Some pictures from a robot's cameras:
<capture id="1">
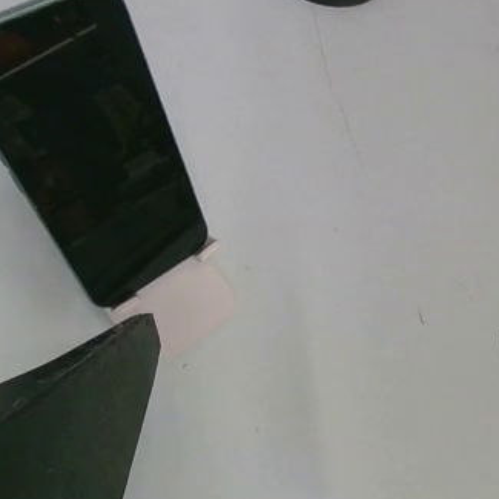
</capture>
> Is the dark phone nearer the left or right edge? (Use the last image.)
left
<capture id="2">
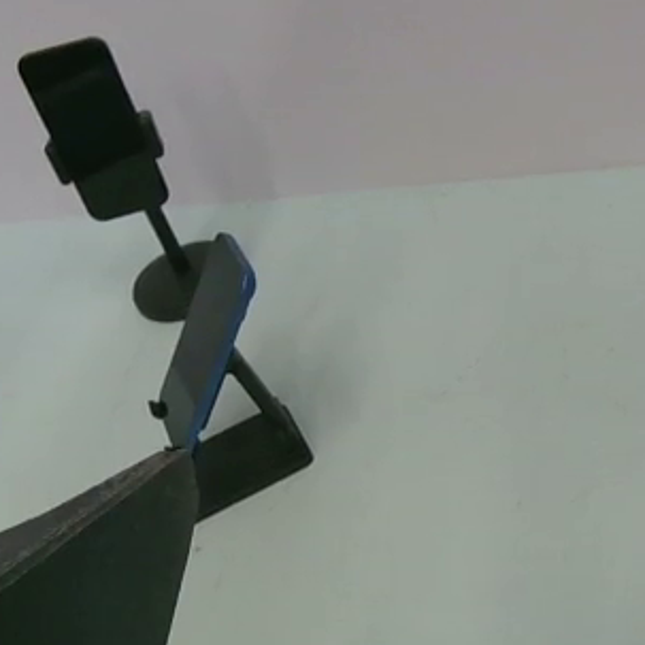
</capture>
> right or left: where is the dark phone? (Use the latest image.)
left
